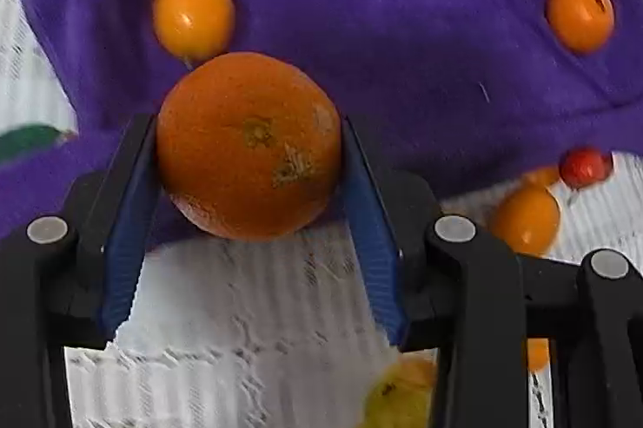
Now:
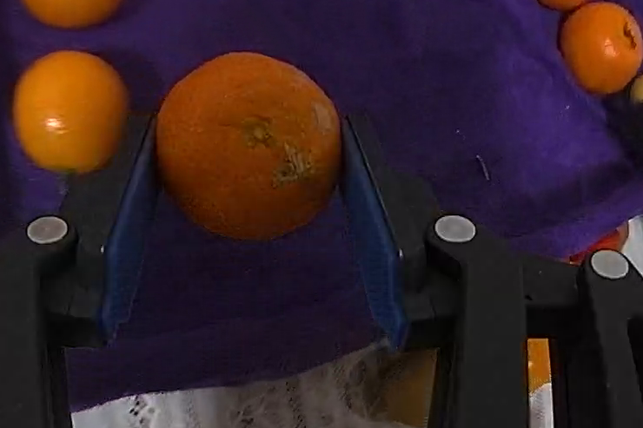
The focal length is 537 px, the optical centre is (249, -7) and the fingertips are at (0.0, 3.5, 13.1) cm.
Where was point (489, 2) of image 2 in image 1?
out of view
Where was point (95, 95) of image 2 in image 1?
[215, 6]
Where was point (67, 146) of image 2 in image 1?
[196, 38]
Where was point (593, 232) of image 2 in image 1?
[578, 149]
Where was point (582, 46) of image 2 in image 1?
[562, 11]
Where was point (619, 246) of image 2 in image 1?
[605, 177]
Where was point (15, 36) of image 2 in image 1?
out of view
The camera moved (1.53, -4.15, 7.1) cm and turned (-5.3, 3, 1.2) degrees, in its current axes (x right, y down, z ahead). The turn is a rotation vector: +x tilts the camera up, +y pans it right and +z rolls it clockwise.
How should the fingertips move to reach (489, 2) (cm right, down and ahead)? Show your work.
Match in image 1: out of view, so can't triangulate
Depth by eye ≈ 22.2 cm
Right of the camera ≈ 10.7 cm
Down from the camera ≈ 0.4 cm
Offset = (right, down, depth) − fingertips = (10.7, 0.4, 22.2) − (0.0, 3.5, 13.1) = (10.7, -3.1, 9.1) cm
If I closed now, would that point be between the fingertips? no
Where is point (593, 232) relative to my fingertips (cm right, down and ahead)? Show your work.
Match in image 1: (578, 149)
Lens distortion: too large to triangulate
Depth by eye ≈ 14.0 cm
Right of the camera ≈ 11.6 cm
Down from the camera ≈ 8.1 cm
Offset = (right, down, depth) − fingertips = (11.6, 8.1, 14.0) − (0.0, 3.5, 13.1) = (11.6, 4.6, 0.9) cm
If I closed now, would that point be between the fingertips? no
